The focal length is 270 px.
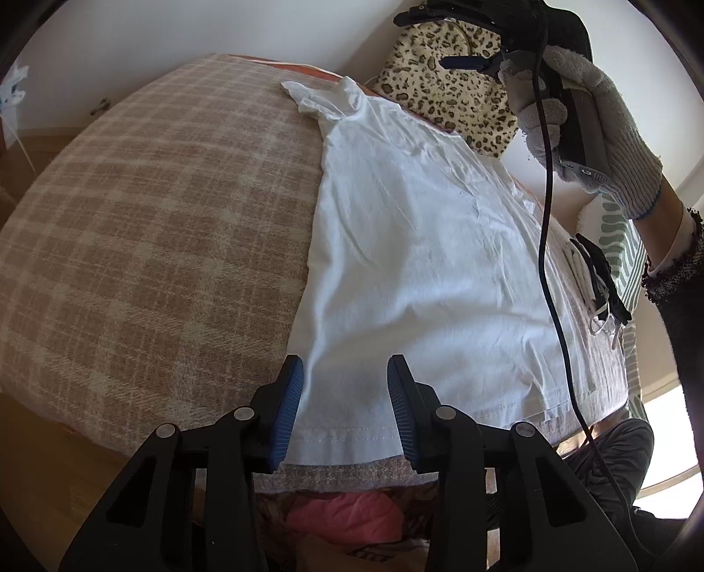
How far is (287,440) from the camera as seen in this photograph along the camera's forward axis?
78 mm

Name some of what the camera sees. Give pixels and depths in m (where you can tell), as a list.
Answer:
- white T-shirt (418,246): 0.205 m
- black cable (546,219)
- beige plaid blanket (154,219): 0.133 m

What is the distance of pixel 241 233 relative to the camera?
0.155m

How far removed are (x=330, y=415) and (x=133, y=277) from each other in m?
0.127

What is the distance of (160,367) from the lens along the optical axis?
101mm

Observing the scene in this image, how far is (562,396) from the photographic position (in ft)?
0.677

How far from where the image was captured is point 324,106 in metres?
0.282

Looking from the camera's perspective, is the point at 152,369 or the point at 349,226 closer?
the point at 152,369

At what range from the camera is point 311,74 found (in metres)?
0.392

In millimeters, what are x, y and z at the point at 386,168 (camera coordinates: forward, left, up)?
(245, -39, 121)

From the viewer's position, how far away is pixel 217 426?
6.7 centimetres

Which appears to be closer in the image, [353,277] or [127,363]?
[127,363]

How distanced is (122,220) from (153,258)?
0.141ft

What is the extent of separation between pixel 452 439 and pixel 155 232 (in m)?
0.177

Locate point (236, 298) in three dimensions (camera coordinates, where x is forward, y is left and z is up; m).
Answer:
(0.134, 0.059, -0.004)

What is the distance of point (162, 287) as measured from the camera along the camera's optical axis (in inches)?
4.67

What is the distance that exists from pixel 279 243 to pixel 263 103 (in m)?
0.227
